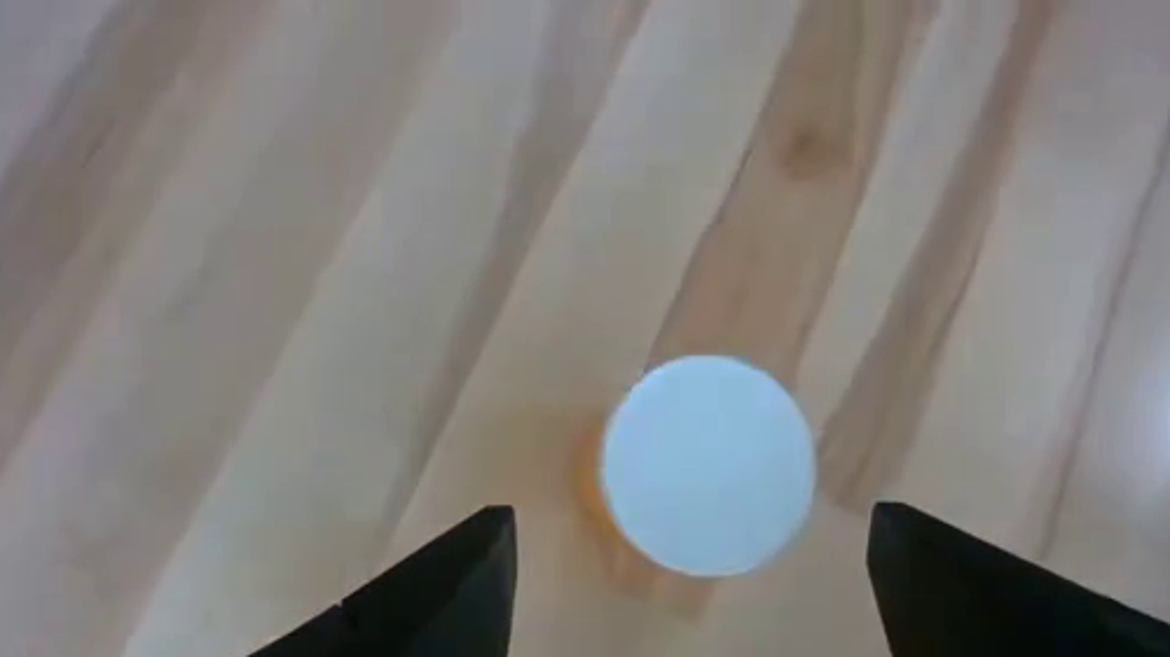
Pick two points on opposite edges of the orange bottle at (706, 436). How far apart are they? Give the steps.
Actual span: about 4.2 cm
Edges: (706, 356), (706, 576)
Span in the image = 576 - 356 = 220 px
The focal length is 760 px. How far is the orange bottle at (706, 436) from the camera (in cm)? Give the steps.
Depth = focal length * actual span / span in the image = 760 * 4.2 / 220 = 14.5 cm
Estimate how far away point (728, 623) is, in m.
0.214
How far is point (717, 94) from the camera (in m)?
0.232
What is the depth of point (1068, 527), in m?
0.244
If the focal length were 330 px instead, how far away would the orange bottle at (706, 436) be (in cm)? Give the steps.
Depth = focal length * actual span / span in the image = 330 * 4.2 / 220 = 6.3 cm
